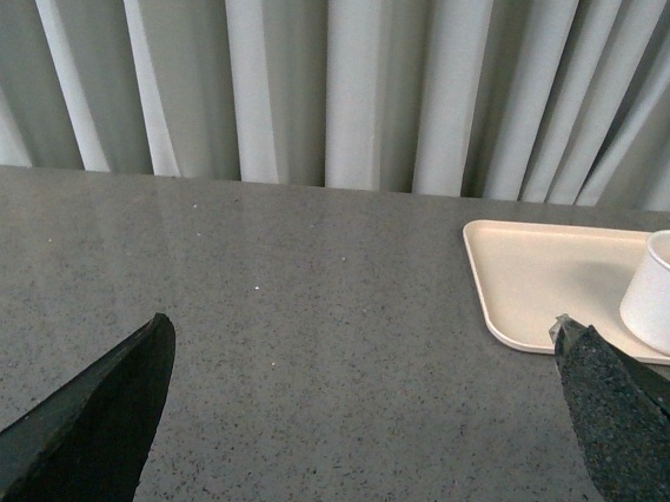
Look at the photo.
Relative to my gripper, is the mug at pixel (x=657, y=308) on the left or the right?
Should be right.
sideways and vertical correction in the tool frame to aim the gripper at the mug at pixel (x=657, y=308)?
Go 282 millimeters to the right and 185 millimeters down.
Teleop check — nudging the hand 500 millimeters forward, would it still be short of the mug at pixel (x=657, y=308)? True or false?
false
